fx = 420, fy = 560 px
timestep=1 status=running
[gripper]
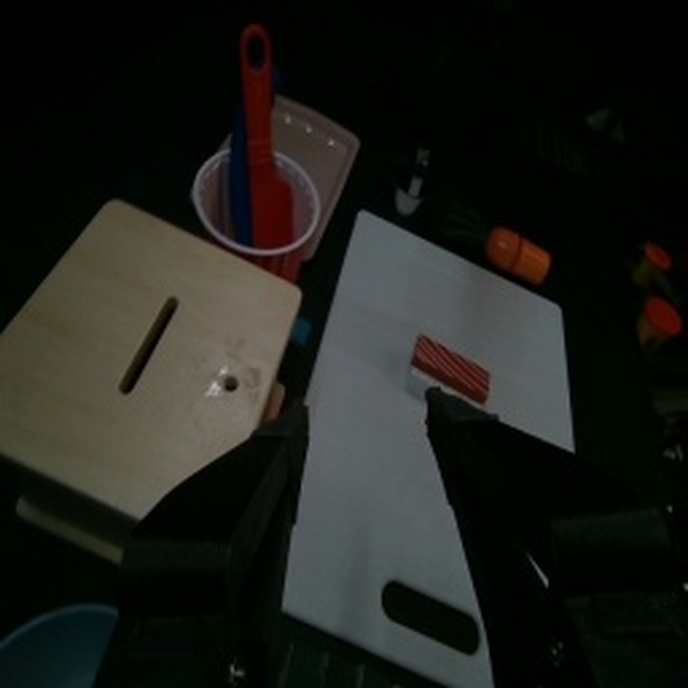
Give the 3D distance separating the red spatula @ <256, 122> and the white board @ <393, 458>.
I'd say 235 mm.
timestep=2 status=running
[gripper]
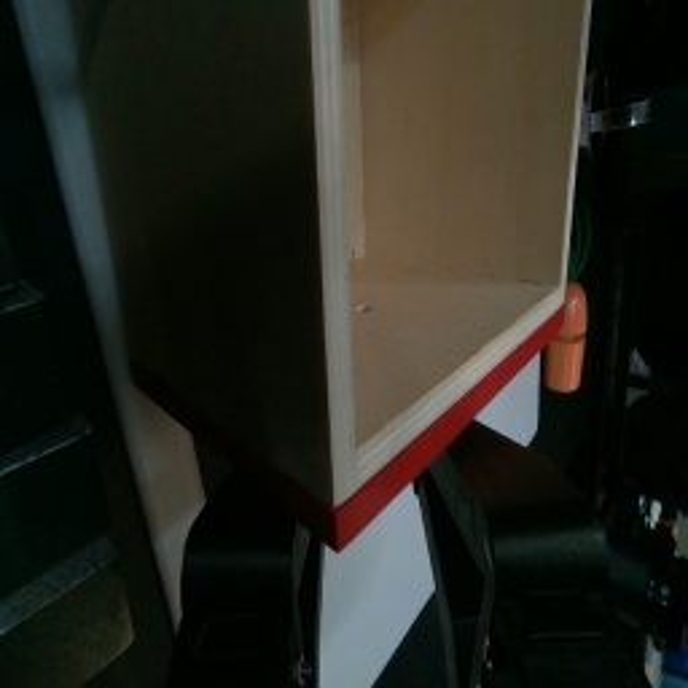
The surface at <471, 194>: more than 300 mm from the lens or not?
No
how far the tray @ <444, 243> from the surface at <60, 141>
roughly 118 mm
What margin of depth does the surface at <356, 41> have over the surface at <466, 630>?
About 60 mm.
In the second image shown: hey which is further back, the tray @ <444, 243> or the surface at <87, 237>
The tray @ <444, 243> is further.
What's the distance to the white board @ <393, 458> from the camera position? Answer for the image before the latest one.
Around 364 mm.
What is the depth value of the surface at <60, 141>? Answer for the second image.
Estimated at 99 mm.
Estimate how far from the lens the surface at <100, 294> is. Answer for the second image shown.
Depth: 110 mm.
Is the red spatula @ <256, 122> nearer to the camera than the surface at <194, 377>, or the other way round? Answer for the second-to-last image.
The surface at <194, 377>, I think.
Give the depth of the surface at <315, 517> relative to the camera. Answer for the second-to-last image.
The camera is 326 mm from the surface at <315, 517>.
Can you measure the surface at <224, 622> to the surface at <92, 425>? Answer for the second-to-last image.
Approximately 186 mm.
